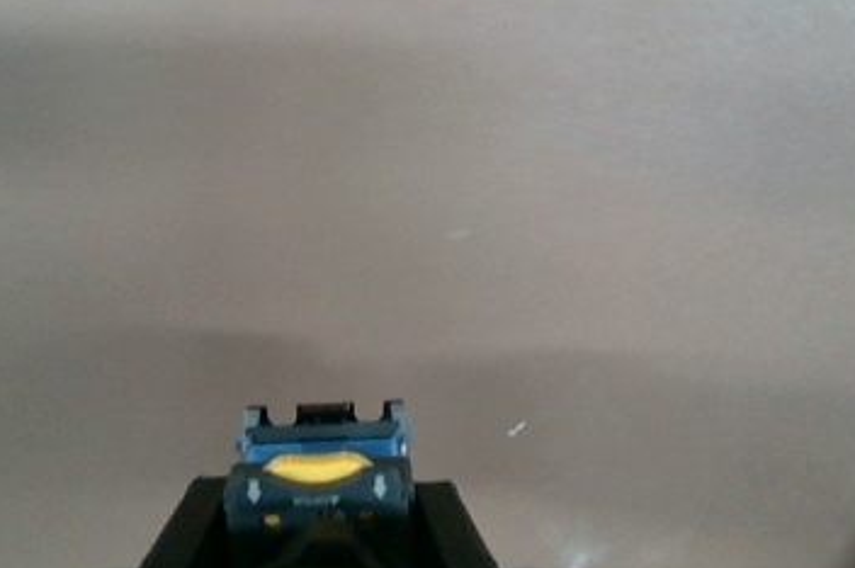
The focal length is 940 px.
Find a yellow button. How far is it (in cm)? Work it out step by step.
Pixel: (295, 467)
Edges: (265, 468), (370, 468)
Size in pixels = 370 − 265 = 105 px
True size ≈ 1.6 cm
Depth = focal length × true size / size in pixels = 940 × 1.6 / 105 = 14.3 cm
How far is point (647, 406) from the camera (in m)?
0.228
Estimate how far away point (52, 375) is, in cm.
22.9
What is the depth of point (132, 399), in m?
0.229
